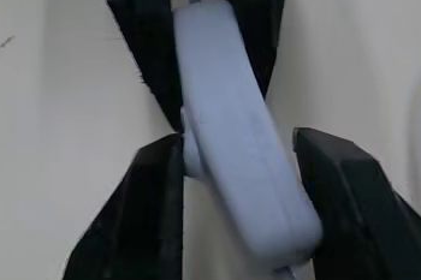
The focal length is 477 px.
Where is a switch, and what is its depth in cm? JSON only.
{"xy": [236, 135], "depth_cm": 8.4}
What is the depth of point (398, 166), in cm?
15.9
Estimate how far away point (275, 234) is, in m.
0.078
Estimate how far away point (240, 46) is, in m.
0.094
